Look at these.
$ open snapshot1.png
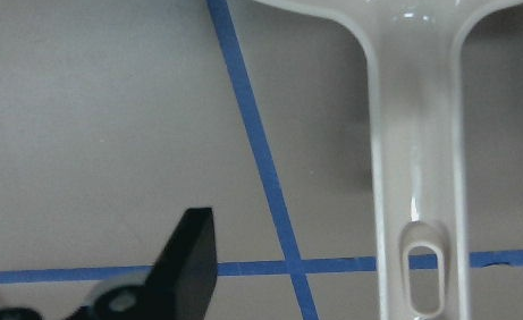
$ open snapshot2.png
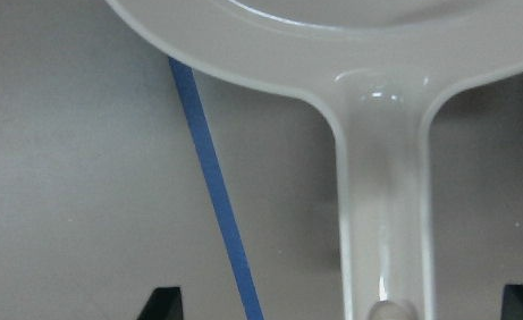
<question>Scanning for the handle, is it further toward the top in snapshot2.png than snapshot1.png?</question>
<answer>no</answer>
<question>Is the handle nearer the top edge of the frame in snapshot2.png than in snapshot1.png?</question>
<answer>no</answer>
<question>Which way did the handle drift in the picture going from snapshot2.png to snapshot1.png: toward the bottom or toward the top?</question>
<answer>toward the top</answer>
